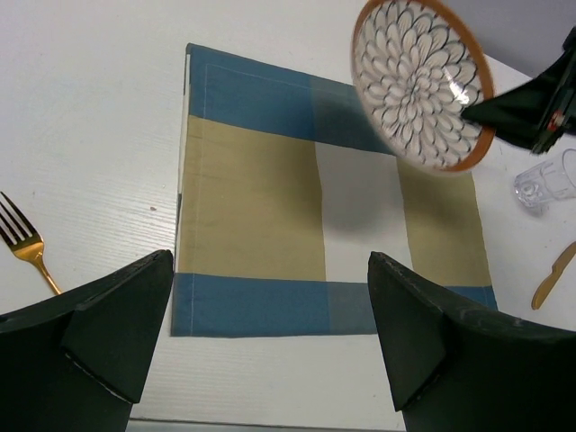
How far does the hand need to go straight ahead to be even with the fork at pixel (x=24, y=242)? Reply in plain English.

In the pointing direction, the distance still to close between the jaws and the fork at pixel (x=24, y=242) is 4.5 inches.

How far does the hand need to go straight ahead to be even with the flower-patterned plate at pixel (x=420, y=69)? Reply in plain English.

In the pointing direction, the distance still to close between the jaws and the flower-patterned plate at pixel (x=420, y=69) is 12.0 inches.

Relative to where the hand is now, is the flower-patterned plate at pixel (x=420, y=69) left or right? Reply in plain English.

With the gripper as reference, the flower-patterned plate at pixel (x=420, y=69) sits to the right.

